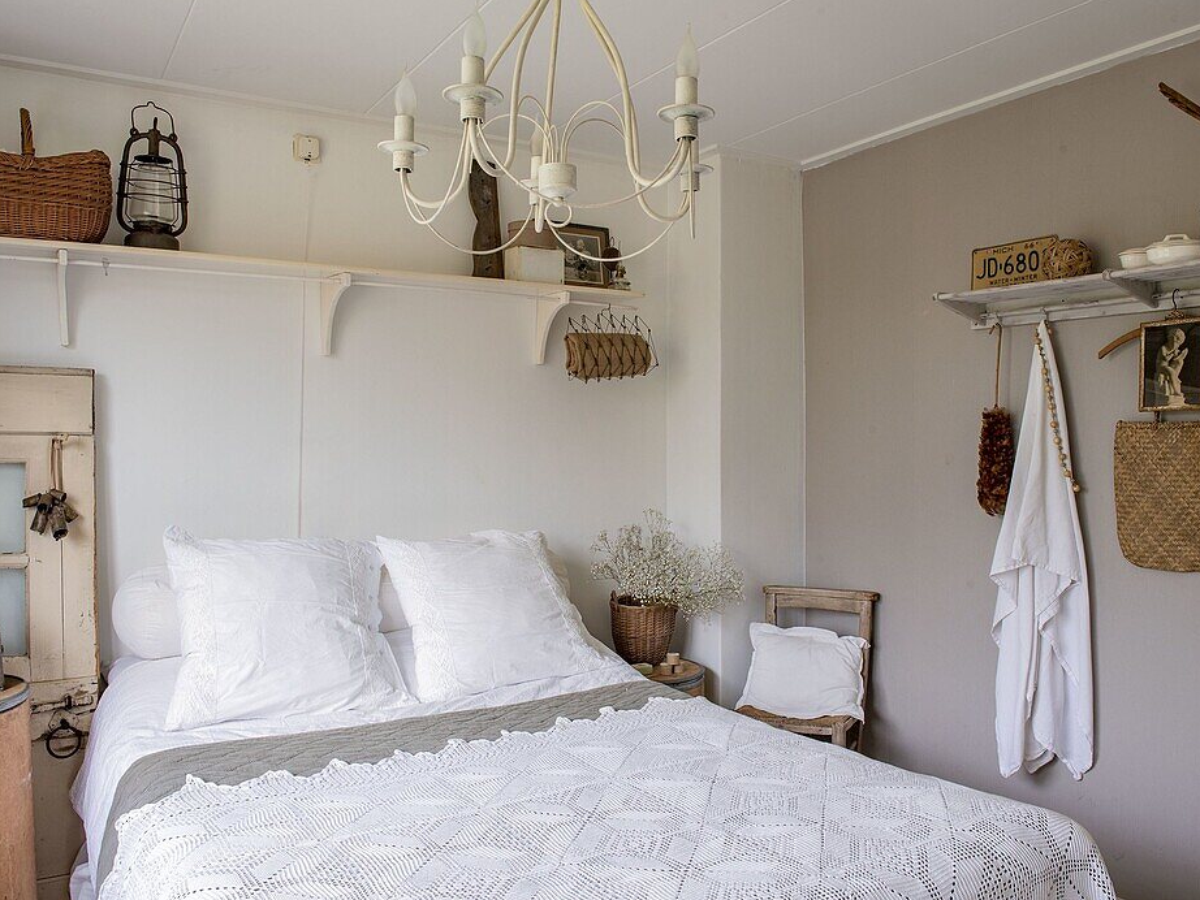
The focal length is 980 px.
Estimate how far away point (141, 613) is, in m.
2.682
